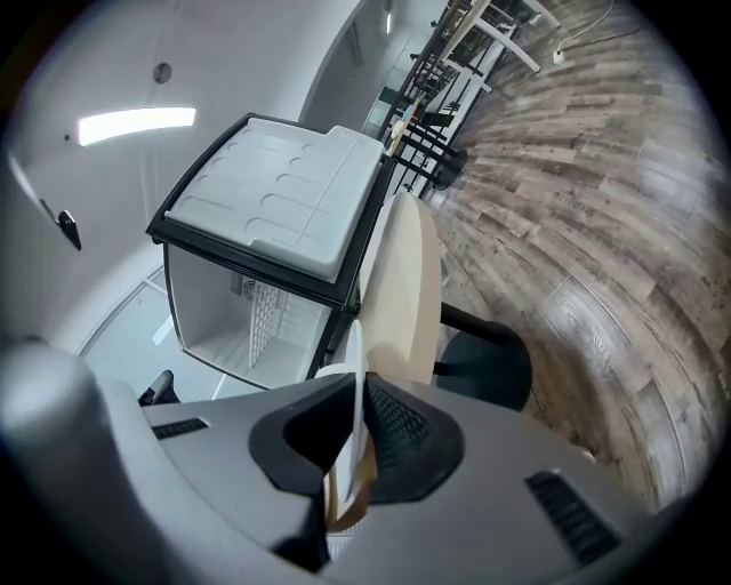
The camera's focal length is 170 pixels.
Give me the depth of the surface at <338, 200>. Use a full sentence.
=> The z-distance from the camera to the surface at <338, 200> is 266 mm.
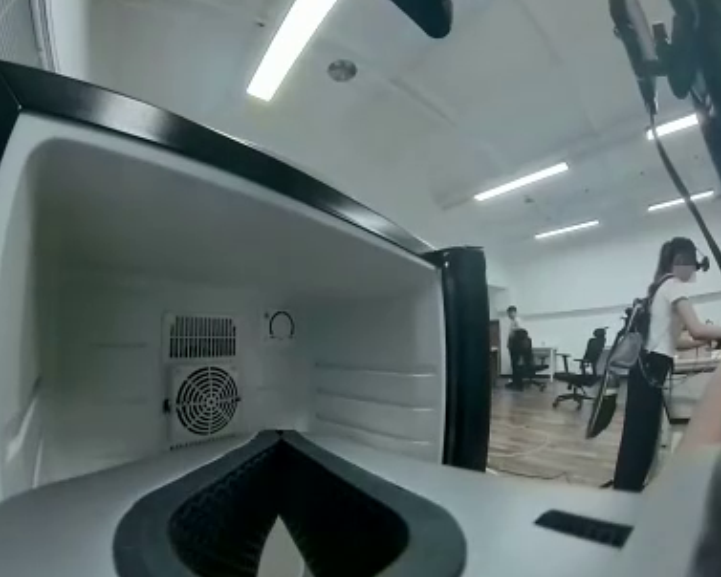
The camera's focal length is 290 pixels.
Give me the depth of the surface at <203, 113>. Use a full sentence.
=> The z-distance from the camera to the surface at <203, 113> is 2426 mm.
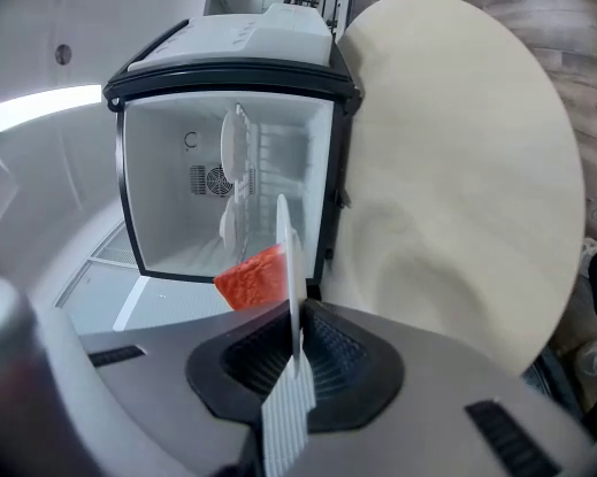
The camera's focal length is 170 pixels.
Give me the depth of the surface at <312, 91>. Use a full sentence.
=> The z-distance from the camera to the surface at <312, 91> is 240 mm.
